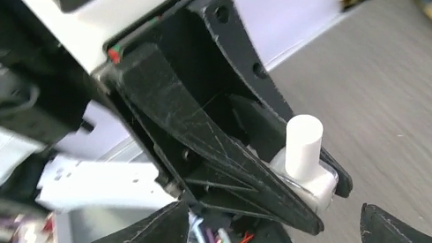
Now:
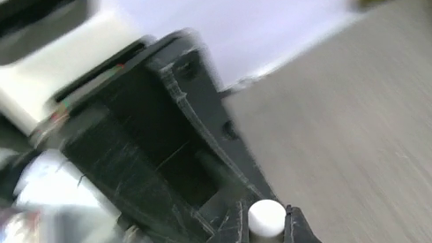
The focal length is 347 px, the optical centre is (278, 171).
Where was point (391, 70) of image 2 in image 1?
[382, 58]
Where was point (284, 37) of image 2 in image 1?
[278, 40]
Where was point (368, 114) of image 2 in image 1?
[365, 101]
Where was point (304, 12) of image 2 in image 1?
[295, 15]
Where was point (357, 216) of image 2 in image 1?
[364, 195]
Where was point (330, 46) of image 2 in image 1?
[323, 43]
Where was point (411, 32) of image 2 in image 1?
[398, 22]
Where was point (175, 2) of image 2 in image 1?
hidden
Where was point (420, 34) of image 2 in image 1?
[406, 24]
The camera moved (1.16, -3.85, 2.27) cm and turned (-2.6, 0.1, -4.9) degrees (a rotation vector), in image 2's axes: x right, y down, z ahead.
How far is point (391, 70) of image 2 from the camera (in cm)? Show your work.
Match in image 1: (382, 58)
Lens distortion: small
Without the rotation = (382, 58) rotated by (2.6, -0.1, 4.9) degrees = (393, 50)
Shift in y = 50 − 70 = -20 px
Pixels from centre = 50 − 171 = -121 px
Depth = (focal length × move down − pixels from centre × move ahead) / shift = (347 × (-3.85) − (-121) × 2.27) / (-20) = (-1335.95 − (-274.67)) / (-20) = -1061.28 / (-20) = 53.1 cm
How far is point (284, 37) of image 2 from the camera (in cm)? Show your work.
Match in image 1: (278, 40)
Lens distortion: small
Without the rotation = (278, 40) rotated by (2.6, -0.1, 4.9) degrees = (289, 22)
Shift in y = 22 − 37 = -15 px
Pixels from centre = 22 − 171 = -149 px
Depth = (focal length × move down − pixels from centre × move ahead) / shift = (347 × (-3.85) − (-149) × 2.27) / (-15) = (-1335.95 − (-338.23)) / (-15) = -997.72 / (-15) = 66.5 cm
